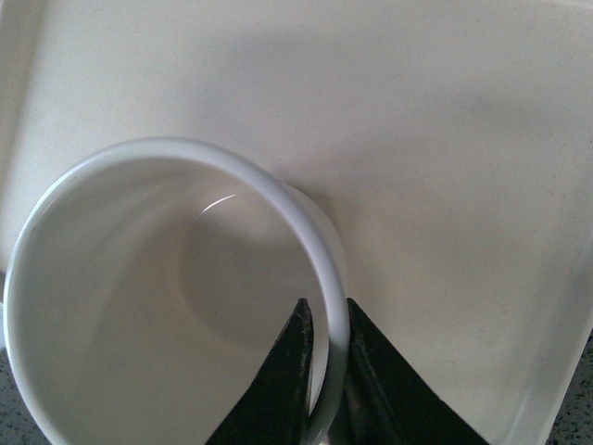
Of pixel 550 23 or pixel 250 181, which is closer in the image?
pixel 250 181

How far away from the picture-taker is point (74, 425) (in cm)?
9.7

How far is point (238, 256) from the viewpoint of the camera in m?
0.172

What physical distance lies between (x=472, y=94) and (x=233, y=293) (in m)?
0.140

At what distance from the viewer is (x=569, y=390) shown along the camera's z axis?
6.26 inches

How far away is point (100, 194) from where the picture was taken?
0.329 feet

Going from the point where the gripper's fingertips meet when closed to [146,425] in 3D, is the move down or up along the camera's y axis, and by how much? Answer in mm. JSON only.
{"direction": "down", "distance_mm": 39}

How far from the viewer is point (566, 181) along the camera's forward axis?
6.15 inches

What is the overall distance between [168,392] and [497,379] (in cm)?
13.8

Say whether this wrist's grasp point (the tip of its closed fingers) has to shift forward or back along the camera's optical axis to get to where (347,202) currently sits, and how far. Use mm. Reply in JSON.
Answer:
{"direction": "forward", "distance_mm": 70}

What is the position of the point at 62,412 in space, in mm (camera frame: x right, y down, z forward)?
(-62, 49, 97)

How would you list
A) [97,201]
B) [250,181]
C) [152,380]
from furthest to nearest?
[152,380] → [97,201] → [250,181]

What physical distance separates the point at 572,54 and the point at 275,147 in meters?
0.133

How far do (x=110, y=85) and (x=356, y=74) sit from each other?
12.4cm

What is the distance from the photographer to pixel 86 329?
117mm

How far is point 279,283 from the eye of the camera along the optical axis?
6.72 inches

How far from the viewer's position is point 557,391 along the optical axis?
6.02 inches

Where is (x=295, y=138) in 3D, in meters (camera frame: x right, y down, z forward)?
(-0.001, -0.041, 0.173)

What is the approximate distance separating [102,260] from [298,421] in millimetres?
91

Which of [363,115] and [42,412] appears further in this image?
[363,115]

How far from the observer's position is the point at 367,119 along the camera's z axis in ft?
0.551

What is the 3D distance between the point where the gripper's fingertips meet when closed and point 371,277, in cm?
7.4

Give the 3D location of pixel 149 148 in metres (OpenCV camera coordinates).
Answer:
(-0.034, -0.018, 0.084)

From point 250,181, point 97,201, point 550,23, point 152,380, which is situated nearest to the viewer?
point 250,181

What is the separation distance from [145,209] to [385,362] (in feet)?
0.324

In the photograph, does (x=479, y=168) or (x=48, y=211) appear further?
(x=479, y=168)

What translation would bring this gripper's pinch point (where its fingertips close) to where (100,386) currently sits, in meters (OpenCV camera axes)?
(-0.068, 0.026, 0.012)
